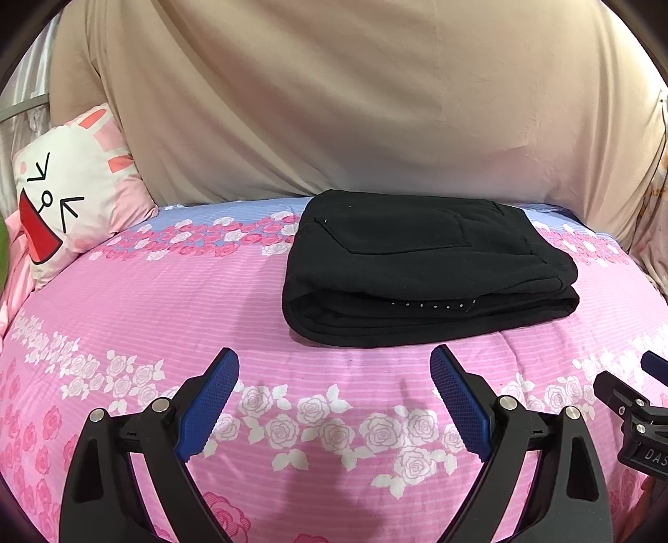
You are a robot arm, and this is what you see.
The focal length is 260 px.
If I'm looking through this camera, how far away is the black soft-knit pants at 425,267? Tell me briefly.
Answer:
The black soft-knit pants at 425,267 sits about 0.181m away.
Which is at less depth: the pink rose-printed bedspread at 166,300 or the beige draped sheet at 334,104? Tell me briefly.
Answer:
The pink rose-printed bedspread, by the look of it.
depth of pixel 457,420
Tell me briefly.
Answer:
Its depth is about 0.080m.
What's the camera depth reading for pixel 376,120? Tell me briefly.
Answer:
That's 0.326m.
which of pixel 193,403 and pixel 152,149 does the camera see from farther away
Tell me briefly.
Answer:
pixel 152,149
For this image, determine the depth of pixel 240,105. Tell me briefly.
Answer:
It's roughly 0.332m from the lens.
